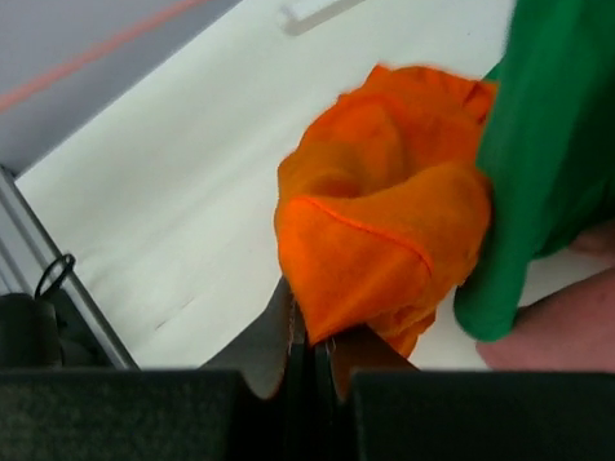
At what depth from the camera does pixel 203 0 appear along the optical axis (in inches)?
26.46

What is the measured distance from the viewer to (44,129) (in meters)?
0.659

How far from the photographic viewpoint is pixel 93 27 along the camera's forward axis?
0.603 meters

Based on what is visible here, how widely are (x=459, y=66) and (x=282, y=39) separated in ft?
0.723

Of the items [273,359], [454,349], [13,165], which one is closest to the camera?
[273,359]

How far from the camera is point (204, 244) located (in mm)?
545

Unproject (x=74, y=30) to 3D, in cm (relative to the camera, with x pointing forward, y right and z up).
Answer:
(58.9, -27.5, 23.6)

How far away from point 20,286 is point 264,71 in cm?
37.4

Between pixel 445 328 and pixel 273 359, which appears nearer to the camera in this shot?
pixel 273 359

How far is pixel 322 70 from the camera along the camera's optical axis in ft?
1.968

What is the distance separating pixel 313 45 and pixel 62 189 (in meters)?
0.350

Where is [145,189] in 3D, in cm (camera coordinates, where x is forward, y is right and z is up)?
(58.5, -18.7, 4.8)

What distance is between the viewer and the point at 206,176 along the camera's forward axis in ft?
1.890

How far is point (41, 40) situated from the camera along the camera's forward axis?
573mm

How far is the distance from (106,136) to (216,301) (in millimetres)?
266

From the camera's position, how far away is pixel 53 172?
2.032ft

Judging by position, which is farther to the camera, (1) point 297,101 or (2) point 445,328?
(1) point 297,101

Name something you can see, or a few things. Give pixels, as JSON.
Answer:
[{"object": "orange t-shirt", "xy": [381, 221]}]
